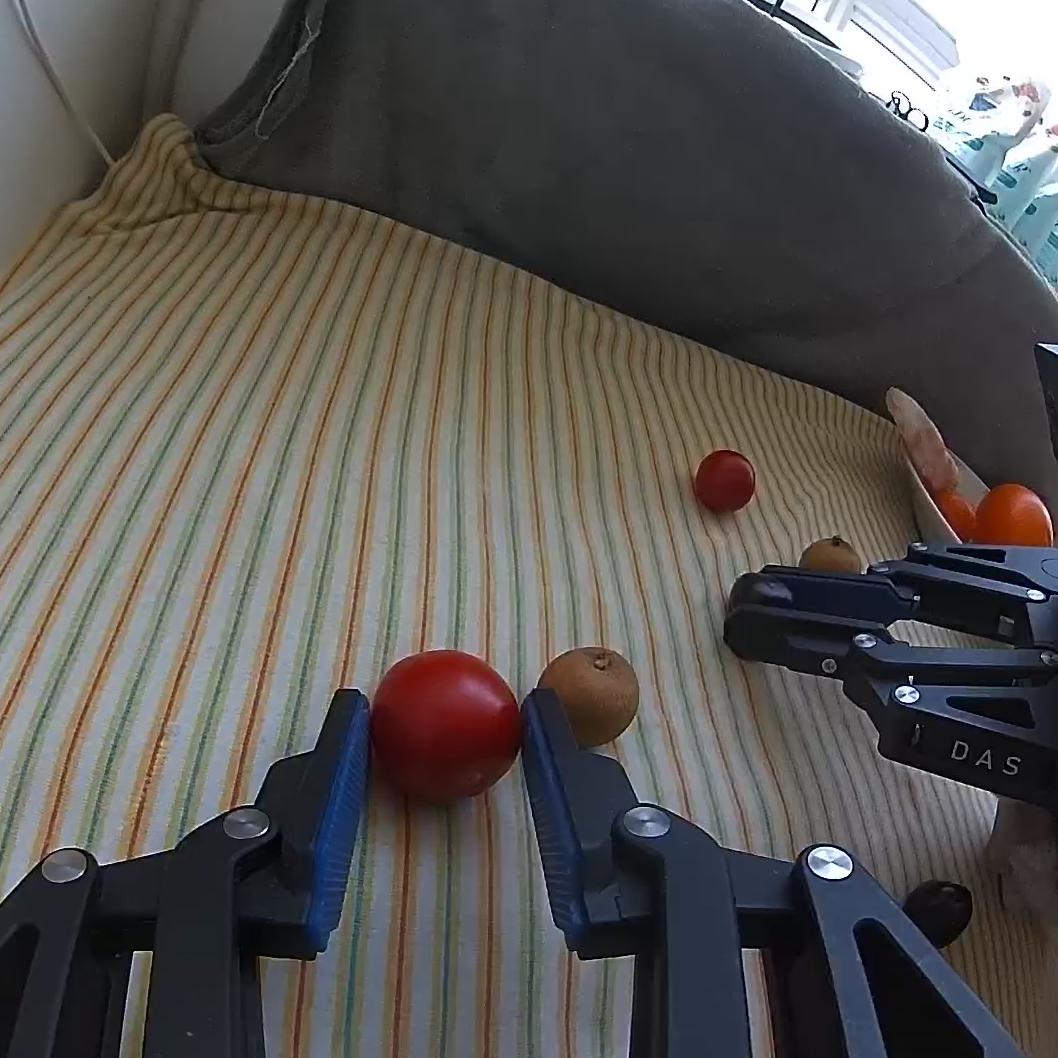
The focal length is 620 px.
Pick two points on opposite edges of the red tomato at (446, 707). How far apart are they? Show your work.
Physical size: about 3.1 cm
Opposite edges: (446, 650), (446, 801)
Apparent size = 801 - 650 = 151 px
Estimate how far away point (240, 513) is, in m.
0.159
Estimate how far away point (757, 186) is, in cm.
24.6
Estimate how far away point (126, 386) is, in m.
0.175
